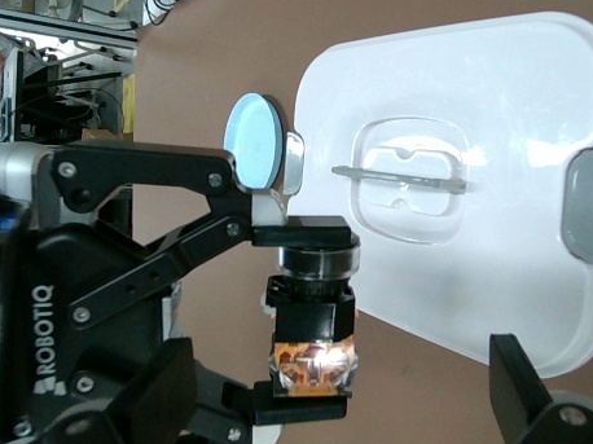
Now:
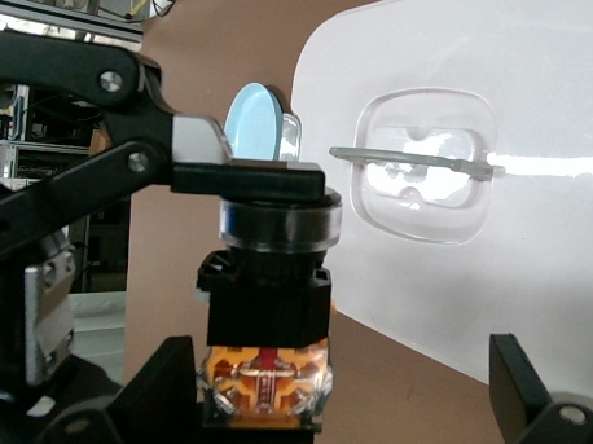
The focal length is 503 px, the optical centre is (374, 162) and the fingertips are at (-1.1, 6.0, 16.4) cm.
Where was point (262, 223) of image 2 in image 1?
[308, 261]
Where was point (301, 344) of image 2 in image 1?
[336, 340]
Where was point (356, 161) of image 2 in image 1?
[354, 176]
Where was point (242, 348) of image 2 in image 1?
[298, 344]
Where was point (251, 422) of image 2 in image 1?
[305, 392]
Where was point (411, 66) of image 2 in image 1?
[397, 97]
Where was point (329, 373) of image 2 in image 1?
[356, 358]
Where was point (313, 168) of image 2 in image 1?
[343, 225]
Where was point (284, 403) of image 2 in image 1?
[326, 378]
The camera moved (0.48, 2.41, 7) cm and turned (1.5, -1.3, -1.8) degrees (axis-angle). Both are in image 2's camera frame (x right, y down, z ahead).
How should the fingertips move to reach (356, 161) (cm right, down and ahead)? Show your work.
Same point in image 1: (354, 176)
Lens distortion: small
Without the rotation = (354, 176) rotated by (-1.5, 1.3, 1.8) degrees = (365, 189)
Parallax in y = 189 - 161 = 28 px
Pixels from centre = 189 - 162 = 27 px
Depth = (focal length * move down - pixels from centre * move ahead) / parallax = (503 * 2.41 - 27 * 7) / 28 = (1212.23 - 189) / 28 = 1023.23 / 28 = 36.5 cm
Right of the camera = (x - centre x) * depth / focal length = (356 - 374) * 36.5 / 503 = -1.3 cm
Down from the camera = (y - centre y) * depth / focal length = (161 - 162) * 36.5 / 503 = -0.1 cm
From the fingertips = (right, down, depth) - fingertips = (-1.3, -0.1, 36.5) - (-1.1, 6.0, 16.4) = (-0.2, -6.1, 20.1) cm
Would closing now pinch that exact spot? no
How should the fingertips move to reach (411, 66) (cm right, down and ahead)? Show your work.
Same point in image 1: (397, 97)
Lens distortion: small
Without the rotation = (397, 97) rotated by (-1.5, 1.3, 1.8) degrees = (410, 111)
Parallax in y = 111 - 66 = 45 px
Pixels from centre = 111 - 162 = -51 px
Depth = (focal length * move down - pixels from centre * move ahead) / parallax = (503 * 2.41 - (-51) * 7) / 45 = (1212.23 - (-357)) / 45 = 1569.23 / 45 = 34.9 cm
Right of the camera = (x - centre x) * depth / focal length = (411 - 374) * 34.9 / 503 = 2.6 cm
Down from the camera = (y - centre y) * depth / focal length = (66 - 162) * 34.9 / 503 = -6.7 cm
From the fingertips = (right, down, depth) - fingertips = (2.6, -6.7, 34.9) - (-1.1, 6.0, 16.4) = (3.7, -12.7, 18.5) cm
Would closing now pinch that exact spot? no
